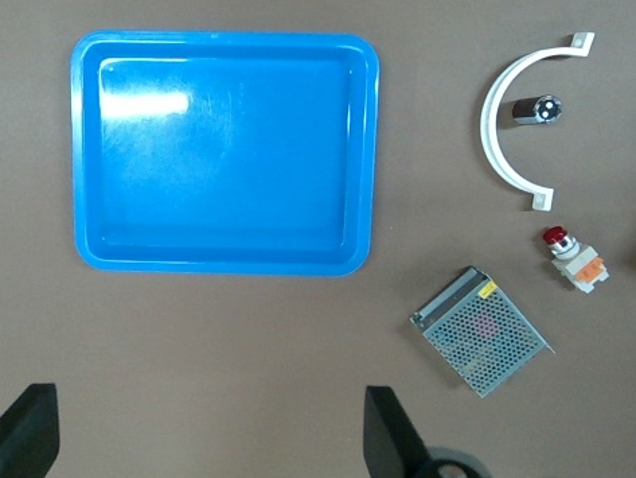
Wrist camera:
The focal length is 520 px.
Input: Determine the physical width of the blue tray.
Output: 13.2 in
Input: How much distance separates the camera from the blue tray?
Output: 23.7 in
Input: Can you tell how far the white curved clip is from the camera?
Output: 22.7 in
